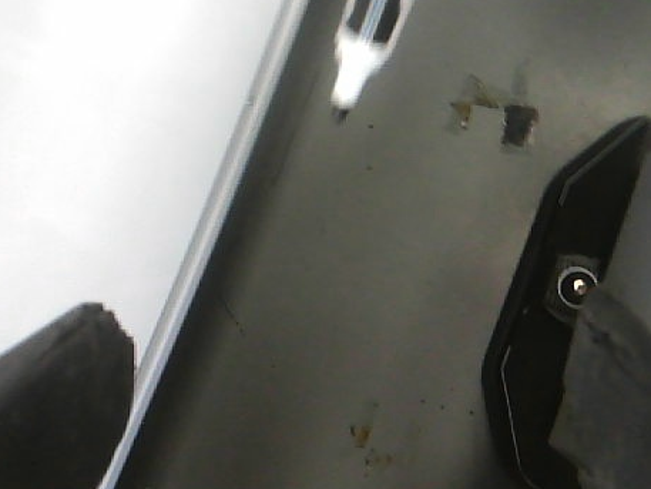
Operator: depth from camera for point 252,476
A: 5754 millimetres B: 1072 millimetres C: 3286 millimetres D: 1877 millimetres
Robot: B
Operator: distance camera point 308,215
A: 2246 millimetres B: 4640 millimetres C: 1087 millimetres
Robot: C
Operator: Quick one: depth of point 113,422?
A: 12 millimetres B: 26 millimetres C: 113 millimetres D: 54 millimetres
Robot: C
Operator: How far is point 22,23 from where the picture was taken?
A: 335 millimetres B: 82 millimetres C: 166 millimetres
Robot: A
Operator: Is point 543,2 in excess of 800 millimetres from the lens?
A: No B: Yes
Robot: B
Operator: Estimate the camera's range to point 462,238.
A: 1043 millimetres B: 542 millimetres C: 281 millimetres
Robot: A
